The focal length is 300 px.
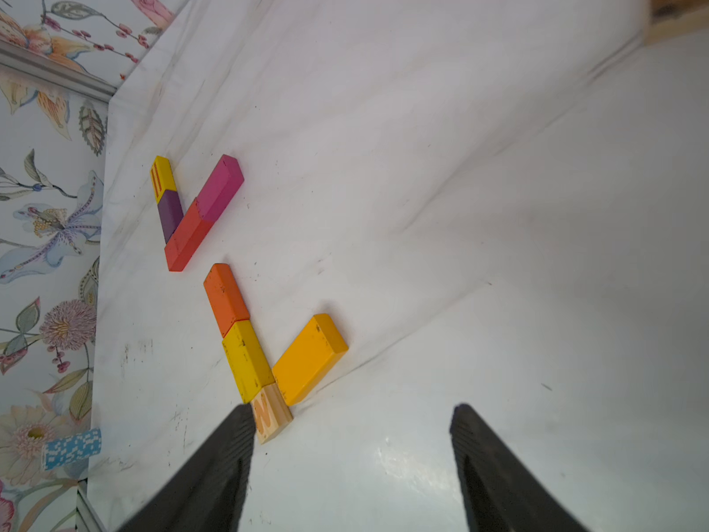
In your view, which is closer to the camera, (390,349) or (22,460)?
(390,349)

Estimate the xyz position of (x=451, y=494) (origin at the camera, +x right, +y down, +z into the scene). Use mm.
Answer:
(50, 110, 159)

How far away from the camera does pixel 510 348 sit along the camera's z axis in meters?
0.14

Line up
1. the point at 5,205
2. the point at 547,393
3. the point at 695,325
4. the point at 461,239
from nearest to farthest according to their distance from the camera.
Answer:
the point at 695,325 < the point at 547,393 < the point at 461,239 < the point at 5,205

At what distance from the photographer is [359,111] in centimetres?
20.2

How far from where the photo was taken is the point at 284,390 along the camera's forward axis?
215mm

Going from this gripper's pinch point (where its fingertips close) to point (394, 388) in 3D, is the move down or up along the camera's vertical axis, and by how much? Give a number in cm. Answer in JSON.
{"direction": "down", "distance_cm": 2.0}

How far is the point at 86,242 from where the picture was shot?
0.59 meters

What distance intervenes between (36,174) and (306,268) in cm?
65.5

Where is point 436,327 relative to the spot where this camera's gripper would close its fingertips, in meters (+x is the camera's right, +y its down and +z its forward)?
(0.046, -0.016, 0.069)

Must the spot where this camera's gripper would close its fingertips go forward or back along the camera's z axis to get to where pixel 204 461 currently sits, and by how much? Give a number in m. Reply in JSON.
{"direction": "back", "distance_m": 0.024}

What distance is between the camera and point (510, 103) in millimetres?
146

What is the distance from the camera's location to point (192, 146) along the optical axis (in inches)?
13.72

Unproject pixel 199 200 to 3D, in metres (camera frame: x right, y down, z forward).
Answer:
(-0.160, -0.063, 0.300)

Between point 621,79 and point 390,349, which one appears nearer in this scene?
point 621,79

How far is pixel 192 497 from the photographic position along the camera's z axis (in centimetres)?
6.4

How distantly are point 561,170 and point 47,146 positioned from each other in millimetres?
811

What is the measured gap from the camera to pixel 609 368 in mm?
123

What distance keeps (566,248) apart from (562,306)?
0.078 ft

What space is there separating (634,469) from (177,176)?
452 mm

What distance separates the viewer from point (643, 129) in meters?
0.12

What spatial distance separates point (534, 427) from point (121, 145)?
674 mm

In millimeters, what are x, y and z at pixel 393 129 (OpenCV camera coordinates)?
(24, -81, 185)

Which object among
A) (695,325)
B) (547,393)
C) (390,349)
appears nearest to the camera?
(695,325)

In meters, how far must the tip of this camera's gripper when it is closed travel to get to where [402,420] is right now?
0.09

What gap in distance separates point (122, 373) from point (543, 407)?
1.815ft

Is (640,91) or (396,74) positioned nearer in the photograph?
(640,91)
